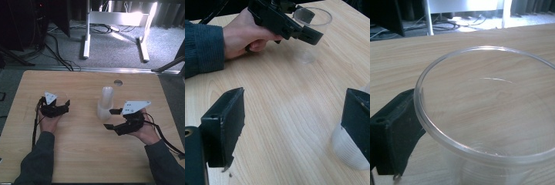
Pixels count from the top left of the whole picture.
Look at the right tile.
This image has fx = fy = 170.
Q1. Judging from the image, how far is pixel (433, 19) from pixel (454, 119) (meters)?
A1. 1.894 meters.

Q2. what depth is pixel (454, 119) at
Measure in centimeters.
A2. 17.3 centimeters.

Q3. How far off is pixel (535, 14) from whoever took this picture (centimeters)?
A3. 218.8 centimeters.

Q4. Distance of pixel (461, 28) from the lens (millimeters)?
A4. 1795 millimeters.

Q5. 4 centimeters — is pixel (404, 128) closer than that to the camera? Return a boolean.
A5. False

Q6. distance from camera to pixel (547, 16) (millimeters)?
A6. 2139 millimeters.

